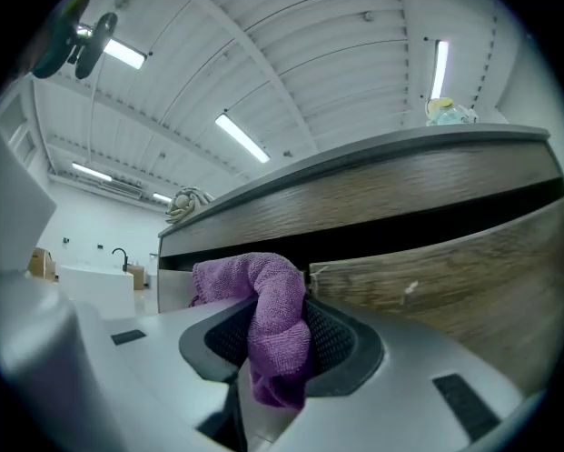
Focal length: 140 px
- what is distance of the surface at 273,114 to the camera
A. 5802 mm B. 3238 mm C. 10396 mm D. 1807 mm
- D
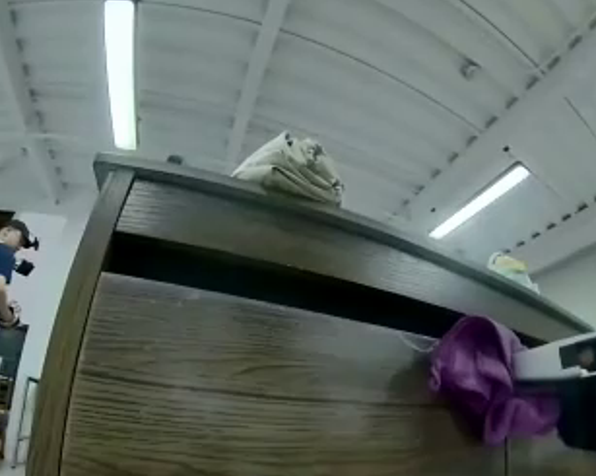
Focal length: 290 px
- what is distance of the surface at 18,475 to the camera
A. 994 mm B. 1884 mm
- A
